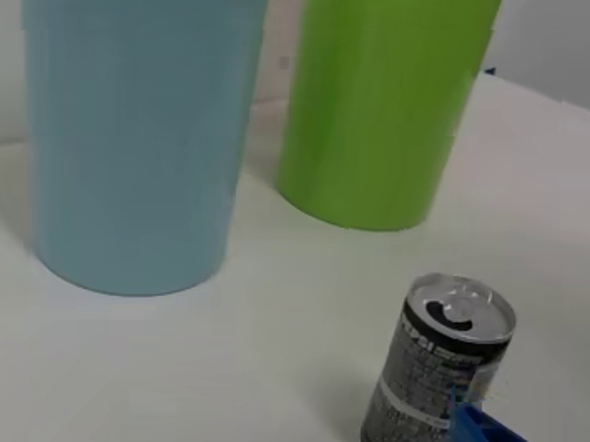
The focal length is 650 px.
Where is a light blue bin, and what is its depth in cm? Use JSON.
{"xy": [142, 103], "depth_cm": 38.3}
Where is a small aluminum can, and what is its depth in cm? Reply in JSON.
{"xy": [434, 378], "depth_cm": 31.1}
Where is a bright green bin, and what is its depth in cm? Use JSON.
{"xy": [386, 80], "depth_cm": 51.3}
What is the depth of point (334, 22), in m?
0.52
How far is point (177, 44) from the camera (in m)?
0.37
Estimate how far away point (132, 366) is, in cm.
40.6
